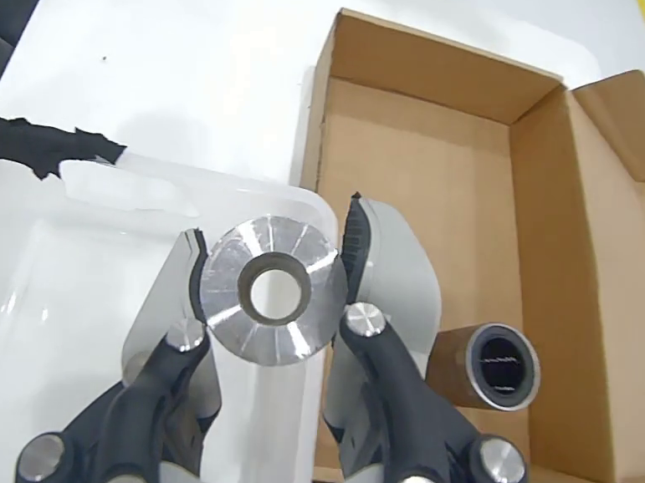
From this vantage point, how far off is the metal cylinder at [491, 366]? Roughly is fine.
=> 25 centimetres
